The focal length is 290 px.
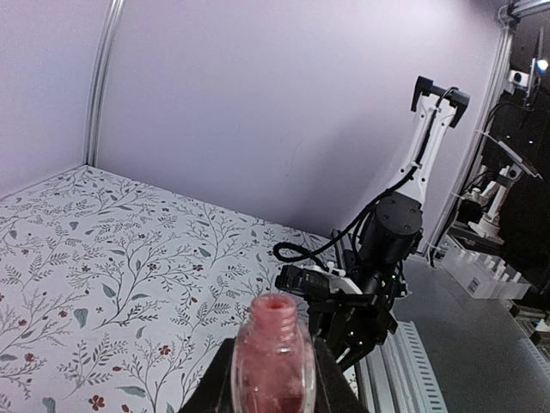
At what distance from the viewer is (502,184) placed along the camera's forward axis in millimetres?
698

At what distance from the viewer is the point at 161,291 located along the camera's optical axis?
1.259 feet

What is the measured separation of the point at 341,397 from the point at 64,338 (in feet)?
1.095

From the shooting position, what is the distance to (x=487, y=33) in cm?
54.2

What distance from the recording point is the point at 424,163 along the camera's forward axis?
0.392 metres

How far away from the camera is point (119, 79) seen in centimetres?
67.7

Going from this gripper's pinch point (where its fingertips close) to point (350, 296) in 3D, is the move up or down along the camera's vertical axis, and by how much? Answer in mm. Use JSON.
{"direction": "down", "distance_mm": 46}

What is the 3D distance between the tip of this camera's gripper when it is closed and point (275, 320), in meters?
0.030

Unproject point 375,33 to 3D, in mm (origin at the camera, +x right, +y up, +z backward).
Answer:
(244, 400, -589)

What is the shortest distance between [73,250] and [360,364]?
1.519ft

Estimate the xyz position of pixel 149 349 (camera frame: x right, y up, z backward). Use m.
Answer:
(-0.141, -0.169, -0.288)

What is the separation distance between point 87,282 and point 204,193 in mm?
441

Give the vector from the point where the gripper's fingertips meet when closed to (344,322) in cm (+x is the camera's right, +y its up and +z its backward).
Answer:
(7.5, -7.3, -19.0)

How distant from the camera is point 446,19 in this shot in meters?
0.549

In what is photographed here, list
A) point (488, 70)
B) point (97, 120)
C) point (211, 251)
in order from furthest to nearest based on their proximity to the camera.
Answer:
point (97, 120) > point (488, 70) > point (211, 251)

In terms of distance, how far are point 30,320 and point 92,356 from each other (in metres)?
0.097

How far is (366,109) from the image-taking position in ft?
2.140

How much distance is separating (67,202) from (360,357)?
59.2 cm

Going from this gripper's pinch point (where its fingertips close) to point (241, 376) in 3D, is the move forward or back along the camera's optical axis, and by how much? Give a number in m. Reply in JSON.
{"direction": "back", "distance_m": 0.024}

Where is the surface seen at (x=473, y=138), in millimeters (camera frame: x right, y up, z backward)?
(533, 168, -637)

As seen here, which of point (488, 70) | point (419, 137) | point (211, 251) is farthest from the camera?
point (488, 70)

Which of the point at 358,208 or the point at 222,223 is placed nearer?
the point at 222,223

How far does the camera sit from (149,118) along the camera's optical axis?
2.312 ft

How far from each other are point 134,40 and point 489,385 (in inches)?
42.41

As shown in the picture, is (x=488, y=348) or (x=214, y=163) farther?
(x=214, y=163)

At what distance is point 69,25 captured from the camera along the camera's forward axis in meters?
0.482

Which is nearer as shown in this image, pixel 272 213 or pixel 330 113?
pixel 330 113
